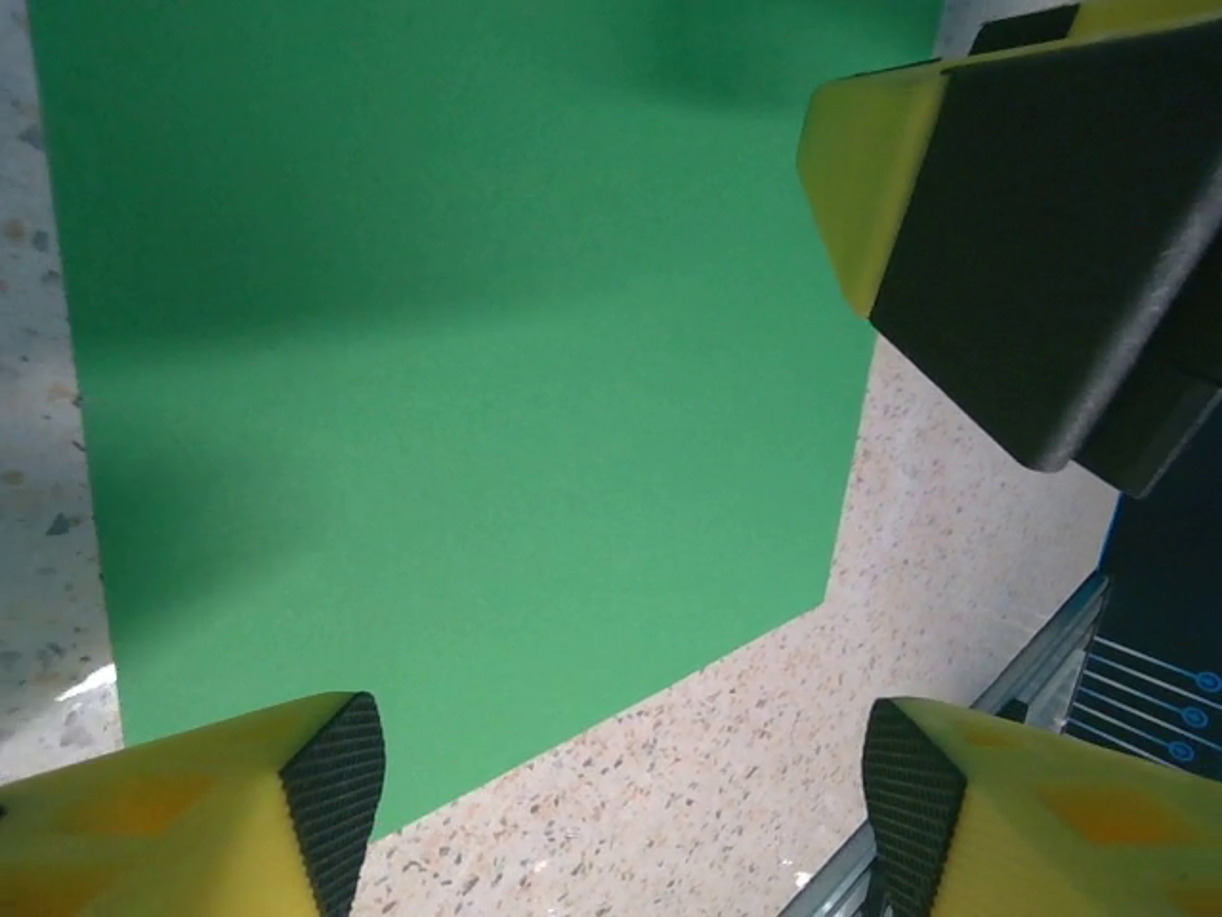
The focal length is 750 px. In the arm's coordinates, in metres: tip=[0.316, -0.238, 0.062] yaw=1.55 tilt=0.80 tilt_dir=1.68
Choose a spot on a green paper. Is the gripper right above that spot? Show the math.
Green paper: at (472, 354)
Going straight down, the gripper lands at: (406, 578)
Gap right in the image ≈ 0.016 m
Gap up in the image ≈ 0.036 m
Image right, in the arm's axes = (cos(yaw), sin(yaw)) = (cos(1.55), sin(1.55)) = (0.021, 1.000)
Image up, in the arm's axes = (-sin(yaw), cos(yaw)) = (-1.000, 0.021)
Move = gap right × image right + gap up × image up = 0.016 × (0.021, 1.000) + 0.036 × (-1.000, 0.021) = (-0.036, 0.017) m
Target = tip + move = (0.316, -0.238) + (-0.036, 0.017) = (0.280, -0.221) m
Length of the move = √((-0.036)² + 0.017²) = 0.040 m
Lined up (within 0.02 m)? 0.040 ≥ 0.02, so no
